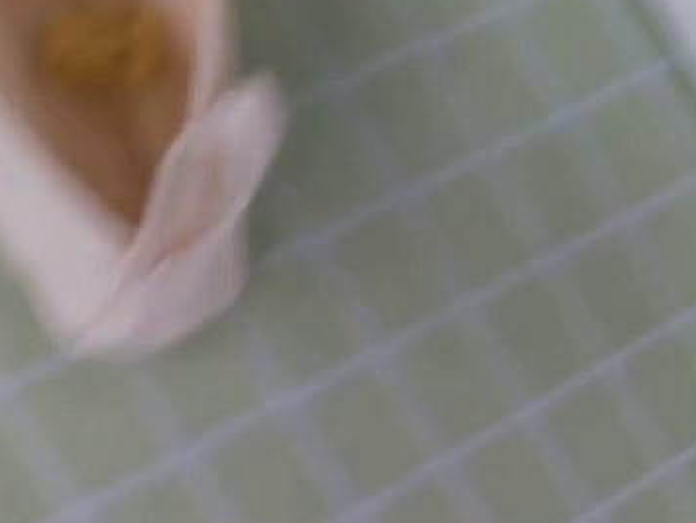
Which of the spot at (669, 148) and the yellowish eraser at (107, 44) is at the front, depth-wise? That would be the yellowish eraser at (107, 44).
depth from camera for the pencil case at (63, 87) Approximately 41.4 centimetres.
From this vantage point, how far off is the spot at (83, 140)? About 41.2 centimetres from the camera.
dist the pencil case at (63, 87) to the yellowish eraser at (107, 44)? 2.0 centimetres or so.
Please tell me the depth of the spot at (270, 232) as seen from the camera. 43.7 centimetres from the camera.
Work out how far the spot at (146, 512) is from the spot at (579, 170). Just about 21.2 centimetres.
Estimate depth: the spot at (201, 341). Its depth is about 42.3 centimetres.
